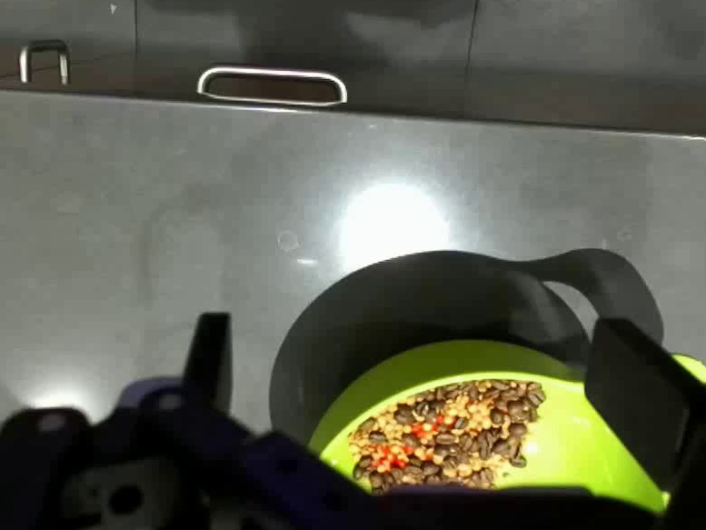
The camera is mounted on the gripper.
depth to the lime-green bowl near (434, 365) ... 0.330 meters
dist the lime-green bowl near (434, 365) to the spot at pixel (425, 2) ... 0.991 meters
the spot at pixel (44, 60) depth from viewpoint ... 1.154 meters
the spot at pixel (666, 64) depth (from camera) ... 1.242 meters
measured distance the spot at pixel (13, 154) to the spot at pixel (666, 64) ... 1.196 meters
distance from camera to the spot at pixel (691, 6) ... 1.213 meters
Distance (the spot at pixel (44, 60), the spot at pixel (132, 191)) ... 0.964 meters
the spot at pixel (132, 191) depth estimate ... 0.357 meters
